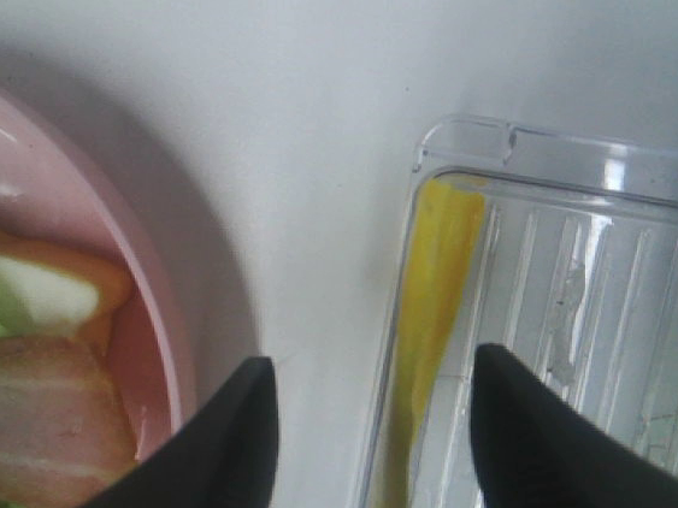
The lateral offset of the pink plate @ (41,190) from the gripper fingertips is 9 cm left.
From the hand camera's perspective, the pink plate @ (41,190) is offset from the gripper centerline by 2 cm up.
